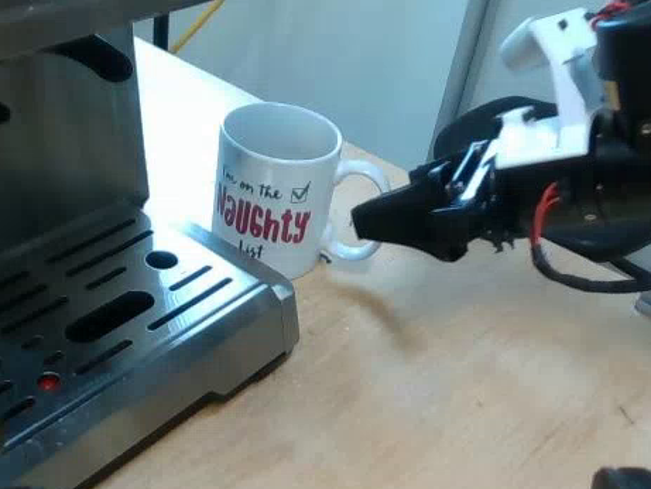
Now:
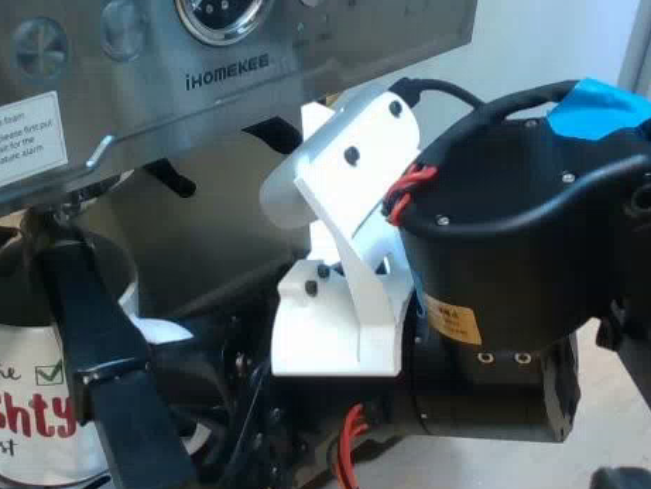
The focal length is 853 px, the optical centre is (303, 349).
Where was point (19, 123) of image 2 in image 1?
out of view
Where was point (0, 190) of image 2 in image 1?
out of view
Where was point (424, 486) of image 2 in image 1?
[265, 435]
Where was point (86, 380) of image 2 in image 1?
out of view
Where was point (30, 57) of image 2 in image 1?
out of view
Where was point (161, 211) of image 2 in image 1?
out of view
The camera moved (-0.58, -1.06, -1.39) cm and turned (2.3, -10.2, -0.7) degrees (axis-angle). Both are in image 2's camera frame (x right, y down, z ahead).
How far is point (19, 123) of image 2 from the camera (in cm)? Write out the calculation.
In image 1: out of view, so can't triangulate
Depth by eye ≈ 26.1 cm
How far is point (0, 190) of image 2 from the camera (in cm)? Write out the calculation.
In image 1: out of view, so can't triangulate
Depth by eye ≈ 26.7 cm
